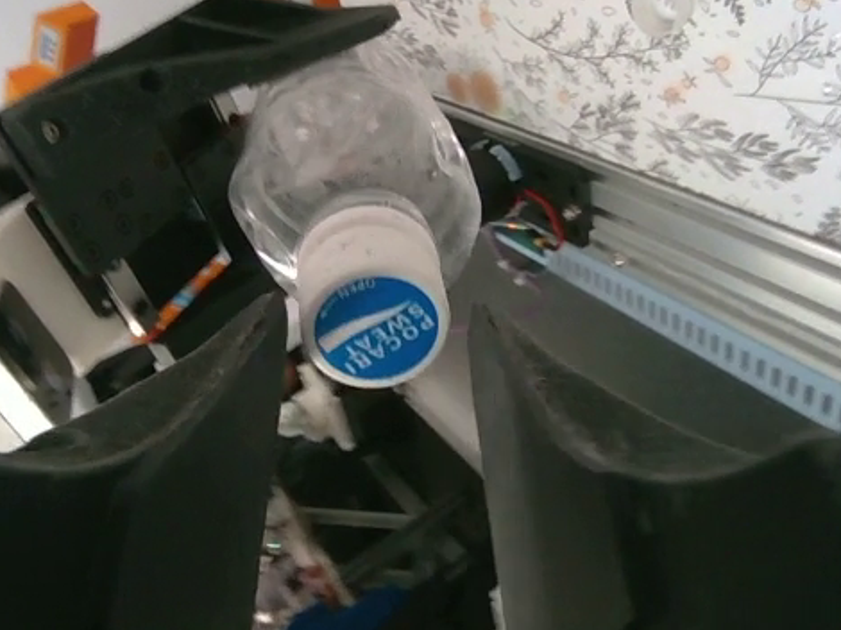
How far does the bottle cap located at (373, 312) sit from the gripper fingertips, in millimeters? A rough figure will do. ~15 millimetres
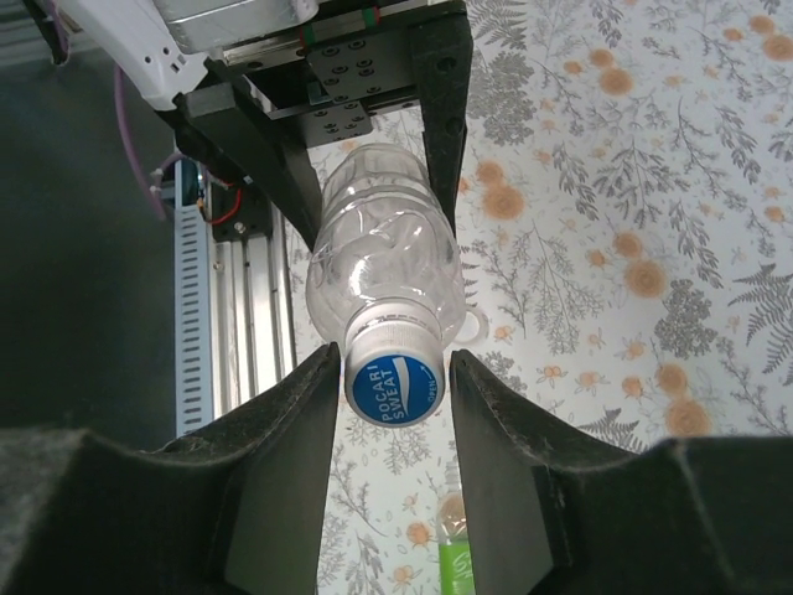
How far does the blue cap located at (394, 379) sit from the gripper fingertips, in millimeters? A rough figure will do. ~12 millimetres
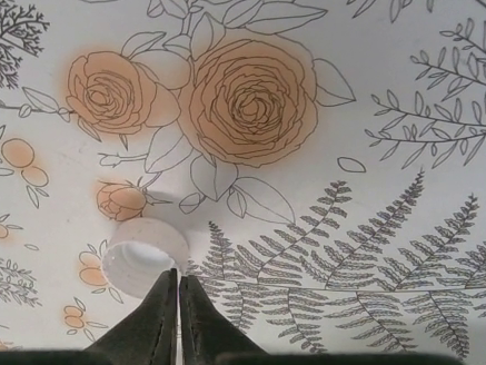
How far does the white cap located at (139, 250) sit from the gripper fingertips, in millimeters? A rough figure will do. ~25 millimetres
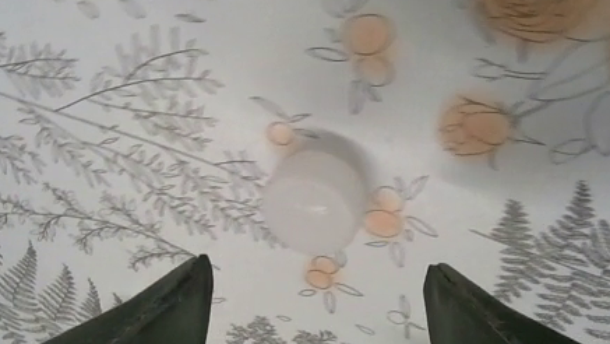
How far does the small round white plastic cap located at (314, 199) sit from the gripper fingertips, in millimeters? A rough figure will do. ~36 millimetres
